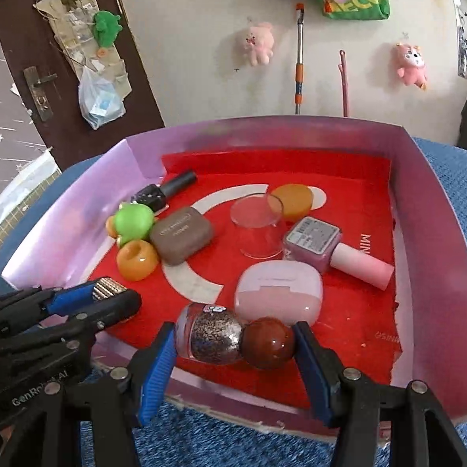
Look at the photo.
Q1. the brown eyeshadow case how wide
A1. about 4.7 cm

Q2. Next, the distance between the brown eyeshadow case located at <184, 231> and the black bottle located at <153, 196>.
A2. about 7.9 cm

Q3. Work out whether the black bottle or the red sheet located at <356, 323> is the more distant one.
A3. the black bottle

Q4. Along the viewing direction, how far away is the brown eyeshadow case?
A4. about 19.2 cm

